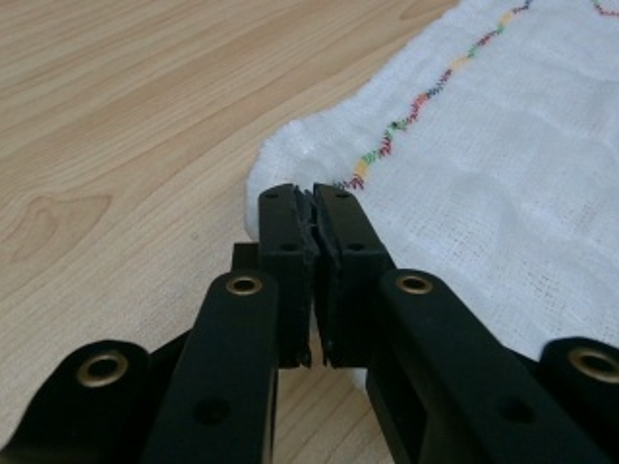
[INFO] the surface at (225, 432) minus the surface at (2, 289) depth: -7.7 cm.
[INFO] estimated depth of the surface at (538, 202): 15.6 cm.
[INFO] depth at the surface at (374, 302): 8.0 cm.
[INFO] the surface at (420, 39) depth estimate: 20.8 cm.
